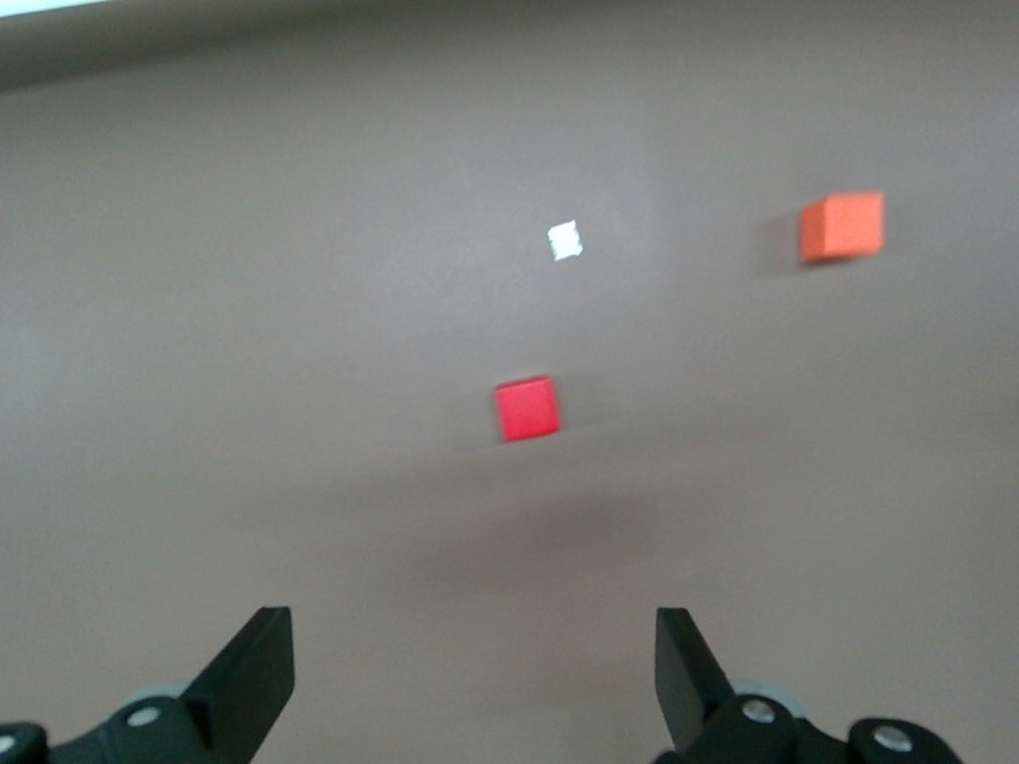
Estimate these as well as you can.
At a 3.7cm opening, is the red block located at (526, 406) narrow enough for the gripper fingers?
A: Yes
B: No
B
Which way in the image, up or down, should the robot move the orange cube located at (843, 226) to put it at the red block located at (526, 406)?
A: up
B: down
B
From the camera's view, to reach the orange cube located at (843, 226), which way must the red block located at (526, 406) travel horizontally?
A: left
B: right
B
